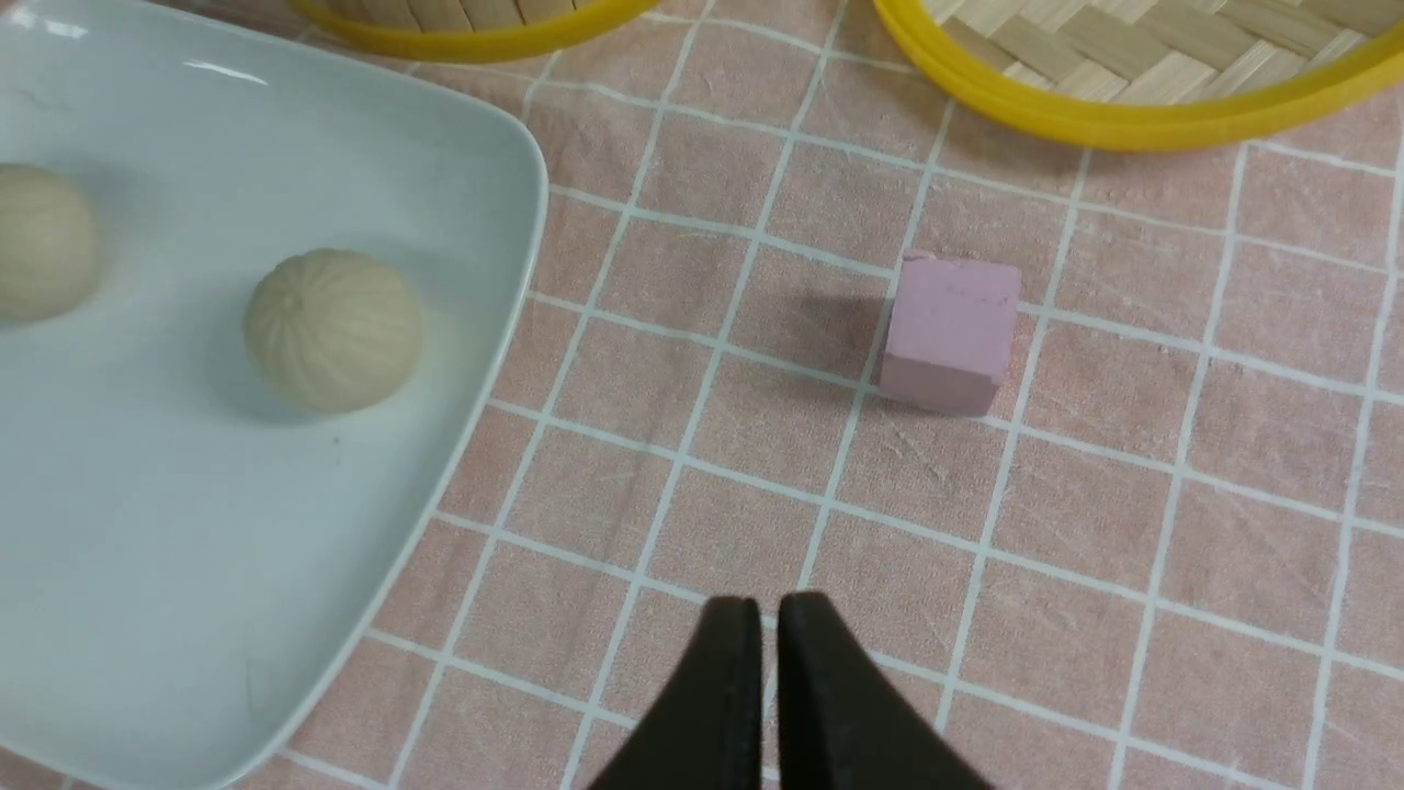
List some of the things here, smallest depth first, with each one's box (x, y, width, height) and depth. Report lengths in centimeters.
- pink cube: [879, 251, 141, 165], 28.0 cm
- beige round ball: [244, 249, 179, 165], 29.5 cm
- white plastic tray: [0, 0, 546, 790], 31.4 cm
- beige round ball: [0, 163, 99, 158], 31.7 cm
- yellow woven basket: [874, 0, 530, 150], 32.4 cm

